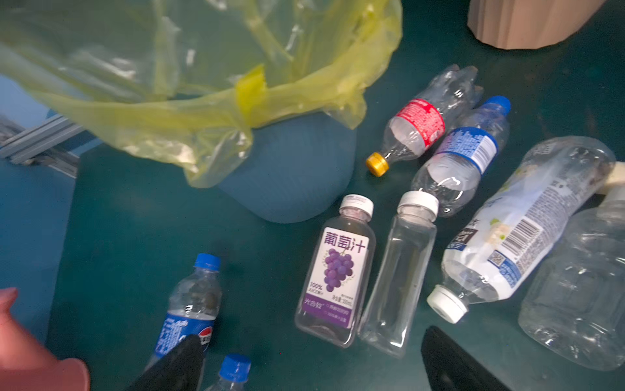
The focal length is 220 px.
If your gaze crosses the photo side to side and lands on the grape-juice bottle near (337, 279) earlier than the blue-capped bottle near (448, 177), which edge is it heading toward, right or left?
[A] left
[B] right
[B]
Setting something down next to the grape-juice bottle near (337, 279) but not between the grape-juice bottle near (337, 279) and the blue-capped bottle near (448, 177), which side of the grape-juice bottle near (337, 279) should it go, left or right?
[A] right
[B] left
[B]
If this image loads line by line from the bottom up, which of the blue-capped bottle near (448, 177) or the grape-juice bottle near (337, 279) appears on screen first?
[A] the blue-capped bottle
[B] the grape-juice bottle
[B]
